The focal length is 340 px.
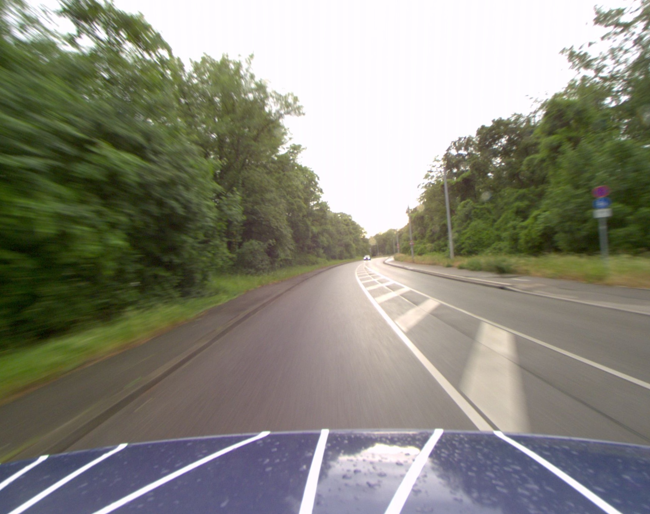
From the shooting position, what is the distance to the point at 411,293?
14.1 metres

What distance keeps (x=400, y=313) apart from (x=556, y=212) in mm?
13713

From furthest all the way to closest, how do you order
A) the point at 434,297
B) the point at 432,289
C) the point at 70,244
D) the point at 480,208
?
the point at 480,208 → the point at 432,289 → the point at 434,297 → the point at 70,244

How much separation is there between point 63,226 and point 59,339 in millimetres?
2894

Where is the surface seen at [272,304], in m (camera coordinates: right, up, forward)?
(-1.89, -1.74, 12.27)

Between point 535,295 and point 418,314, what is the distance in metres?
5.17

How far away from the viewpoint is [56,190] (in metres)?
7.27

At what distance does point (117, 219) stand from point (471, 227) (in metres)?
31.4

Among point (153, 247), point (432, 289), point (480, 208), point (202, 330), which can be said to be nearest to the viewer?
point (202, 330)

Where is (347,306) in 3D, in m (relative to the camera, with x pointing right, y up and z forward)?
(0.76, -1.67, 11.24)

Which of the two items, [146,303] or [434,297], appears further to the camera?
[434,297]

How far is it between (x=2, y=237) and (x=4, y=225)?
24 cm

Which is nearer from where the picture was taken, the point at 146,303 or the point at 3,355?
the point at 3,355

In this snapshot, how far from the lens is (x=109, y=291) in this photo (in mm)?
8562

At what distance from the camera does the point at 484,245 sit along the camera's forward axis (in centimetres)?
3175

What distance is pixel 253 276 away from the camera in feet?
69.5

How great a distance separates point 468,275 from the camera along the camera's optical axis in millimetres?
20343

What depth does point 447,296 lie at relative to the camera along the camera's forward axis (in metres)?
12.6

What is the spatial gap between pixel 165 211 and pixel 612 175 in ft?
65.7

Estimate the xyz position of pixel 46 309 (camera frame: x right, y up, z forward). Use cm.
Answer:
(-514, -97, 625)

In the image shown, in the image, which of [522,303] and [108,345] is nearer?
[108,345]

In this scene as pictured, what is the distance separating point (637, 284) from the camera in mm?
10933

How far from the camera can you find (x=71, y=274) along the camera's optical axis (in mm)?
7113
